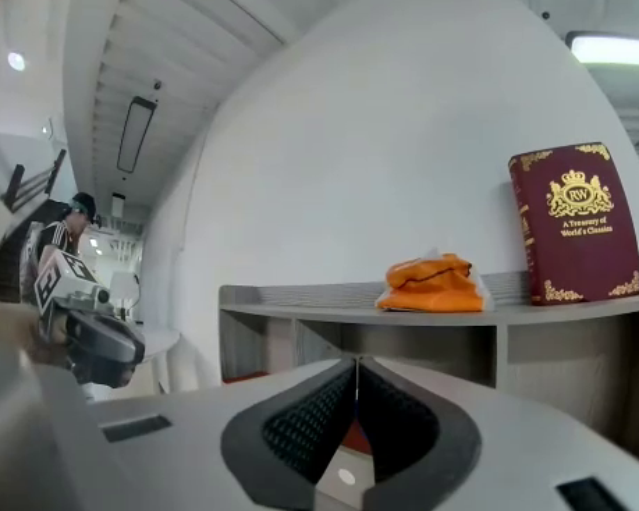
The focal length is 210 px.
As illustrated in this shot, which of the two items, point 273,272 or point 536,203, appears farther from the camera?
point 273,272

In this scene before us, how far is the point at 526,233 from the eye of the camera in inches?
8.00

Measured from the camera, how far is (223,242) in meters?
0.906

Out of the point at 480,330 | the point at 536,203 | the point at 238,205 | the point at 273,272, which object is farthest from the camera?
the point at 238,205

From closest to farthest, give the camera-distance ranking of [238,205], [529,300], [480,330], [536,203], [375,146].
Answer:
[536,203]
[529,300]
[480,330]
[375,146]
[238,205]

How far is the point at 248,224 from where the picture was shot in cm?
78.1

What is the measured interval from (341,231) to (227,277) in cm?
55.9

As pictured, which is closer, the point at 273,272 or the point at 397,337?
the point at 397,337

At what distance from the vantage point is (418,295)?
0.270 m

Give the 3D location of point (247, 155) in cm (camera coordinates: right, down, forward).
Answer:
(-34.3, -45.6, 92.4)

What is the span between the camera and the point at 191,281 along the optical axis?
3.749 feet

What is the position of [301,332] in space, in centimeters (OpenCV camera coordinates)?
(-3.5, 13.5, 36.4)

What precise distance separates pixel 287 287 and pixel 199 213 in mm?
969

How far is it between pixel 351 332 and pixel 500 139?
0.498m

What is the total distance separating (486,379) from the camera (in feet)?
0.798

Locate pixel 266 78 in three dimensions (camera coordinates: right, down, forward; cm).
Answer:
(-36.1, -104.8, 106.5)

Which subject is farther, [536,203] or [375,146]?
[375,146]

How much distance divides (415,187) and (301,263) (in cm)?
33.6

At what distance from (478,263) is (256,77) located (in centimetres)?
169.2

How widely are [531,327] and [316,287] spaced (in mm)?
437

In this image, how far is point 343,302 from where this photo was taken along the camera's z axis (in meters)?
0.440

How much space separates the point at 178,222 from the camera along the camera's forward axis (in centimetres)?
158.9

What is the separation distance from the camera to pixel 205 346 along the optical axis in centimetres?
93.1
